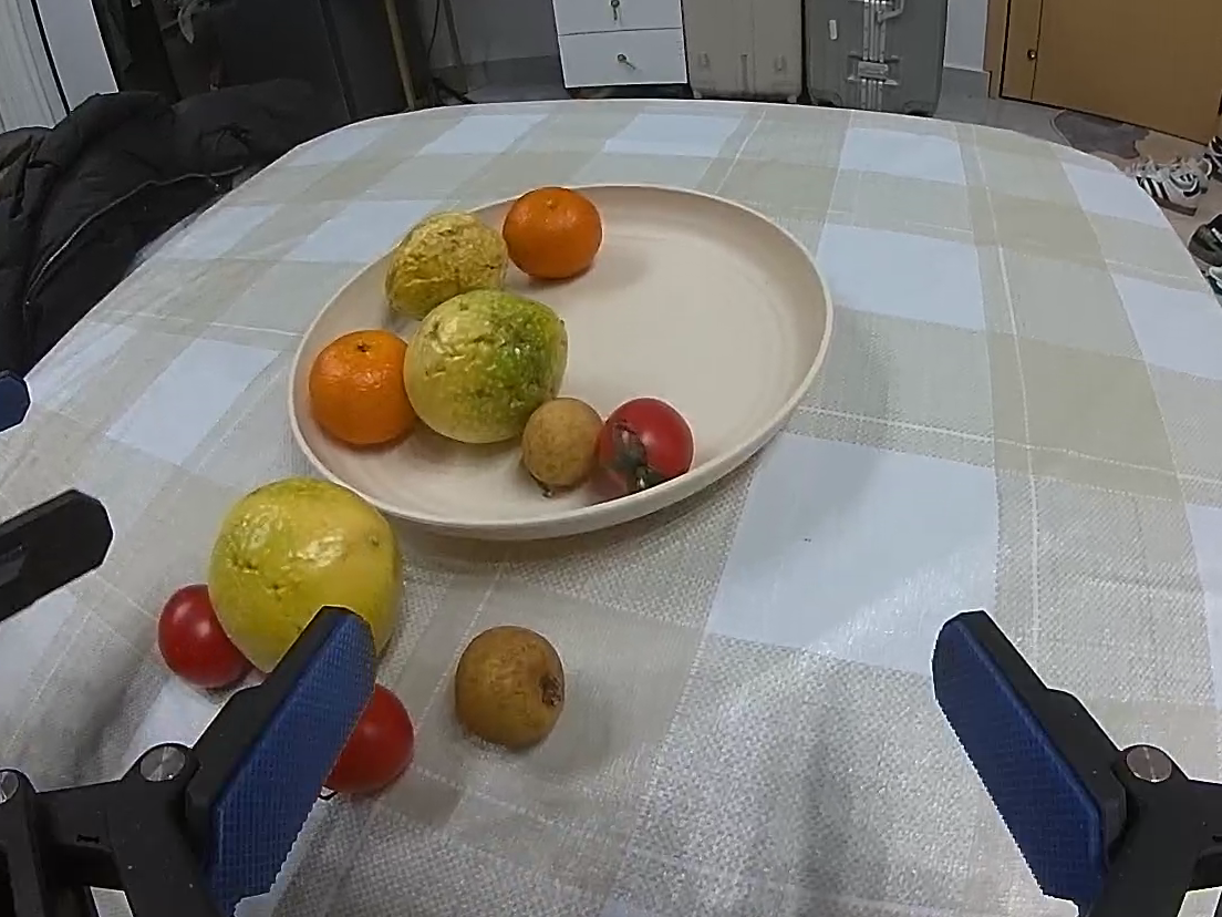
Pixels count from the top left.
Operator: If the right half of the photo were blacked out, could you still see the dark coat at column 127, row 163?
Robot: yes
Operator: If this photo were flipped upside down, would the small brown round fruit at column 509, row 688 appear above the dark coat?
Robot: yes
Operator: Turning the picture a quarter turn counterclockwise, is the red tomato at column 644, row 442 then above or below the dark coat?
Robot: above
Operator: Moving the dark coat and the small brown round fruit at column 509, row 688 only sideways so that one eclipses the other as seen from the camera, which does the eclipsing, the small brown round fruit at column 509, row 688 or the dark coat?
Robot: the small brown round fruit
